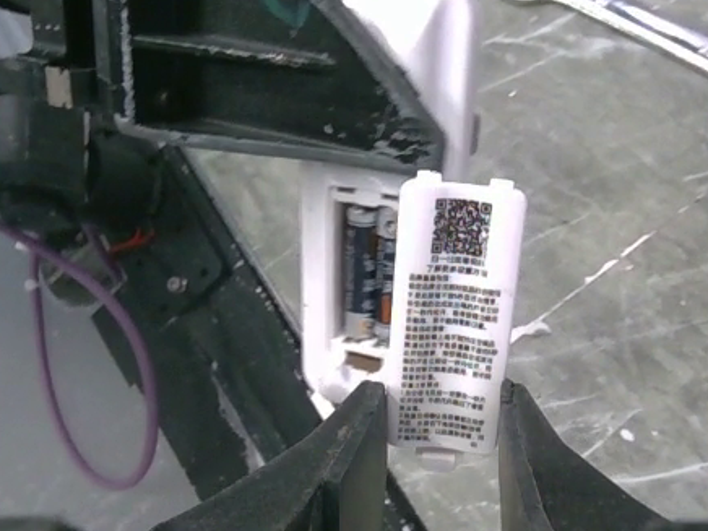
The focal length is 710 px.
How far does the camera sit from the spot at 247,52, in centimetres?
The spot at 247,52 sits about 18.4 centimetres away.
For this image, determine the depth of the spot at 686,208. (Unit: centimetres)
Depth: 38.3 centimetres.
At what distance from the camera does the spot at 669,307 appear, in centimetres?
The spot at 669,307 sits about 37.9 centimetres away.
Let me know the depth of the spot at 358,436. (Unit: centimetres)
The depth is 10.6 centimetres.
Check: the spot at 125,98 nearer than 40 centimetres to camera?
Yes.
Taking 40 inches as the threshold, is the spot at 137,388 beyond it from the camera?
No.
